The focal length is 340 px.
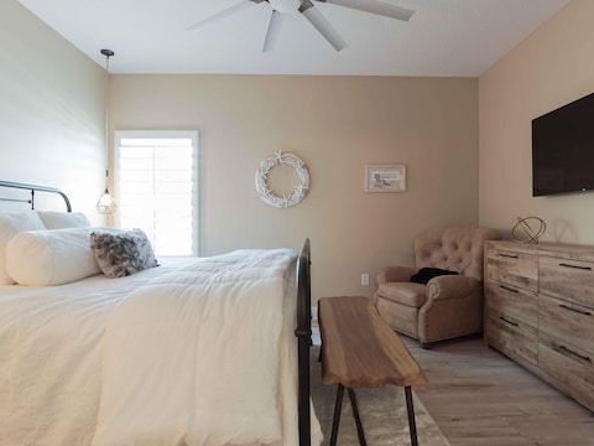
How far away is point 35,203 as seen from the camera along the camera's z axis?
2.96 metres

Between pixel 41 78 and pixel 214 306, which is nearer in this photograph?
pixel 214 306

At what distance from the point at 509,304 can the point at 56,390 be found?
112 inches

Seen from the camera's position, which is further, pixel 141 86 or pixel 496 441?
pixel 141 86

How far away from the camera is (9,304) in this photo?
141cm

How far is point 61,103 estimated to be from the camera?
3.22 metres

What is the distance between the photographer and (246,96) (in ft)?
12.9

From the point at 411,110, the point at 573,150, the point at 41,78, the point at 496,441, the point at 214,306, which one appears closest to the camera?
the point at 214,306

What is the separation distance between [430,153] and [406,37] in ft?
4.31

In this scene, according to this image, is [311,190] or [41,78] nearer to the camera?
[41,78]

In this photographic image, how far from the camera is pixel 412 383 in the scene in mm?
1265

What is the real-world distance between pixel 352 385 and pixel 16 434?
4.00ft

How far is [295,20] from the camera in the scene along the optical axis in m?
2.83

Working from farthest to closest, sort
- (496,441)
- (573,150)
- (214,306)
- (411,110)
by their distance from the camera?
(411,110), (573,150), (496,441), (214,306)

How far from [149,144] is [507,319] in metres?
3.90

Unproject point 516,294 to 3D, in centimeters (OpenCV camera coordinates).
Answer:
(165, 54, 250)

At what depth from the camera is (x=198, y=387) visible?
119 cm

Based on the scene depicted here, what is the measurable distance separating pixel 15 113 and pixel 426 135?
3833mm

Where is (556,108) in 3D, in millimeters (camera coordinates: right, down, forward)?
(2133, -940, 2718)

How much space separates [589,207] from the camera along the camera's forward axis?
2391mm

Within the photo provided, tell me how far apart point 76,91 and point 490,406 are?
432 cm

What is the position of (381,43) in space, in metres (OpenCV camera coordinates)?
(0.80, -1.68, 3.18)

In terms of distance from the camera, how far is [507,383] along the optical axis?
227 centimetres
